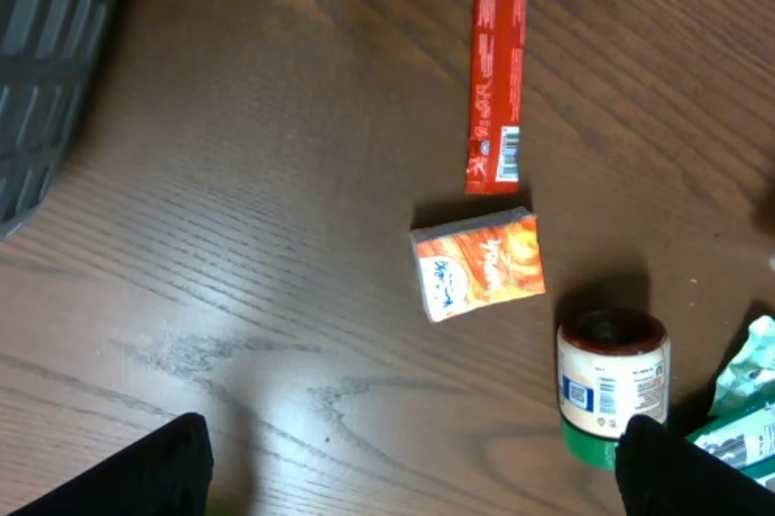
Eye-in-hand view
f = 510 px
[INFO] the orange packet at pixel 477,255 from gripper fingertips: 0.206 m
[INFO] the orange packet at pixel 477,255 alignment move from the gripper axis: right 0.039 m and down 0.052 m
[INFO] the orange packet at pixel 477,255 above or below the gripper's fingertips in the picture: above
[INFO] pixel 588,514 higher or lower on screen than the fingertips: lower
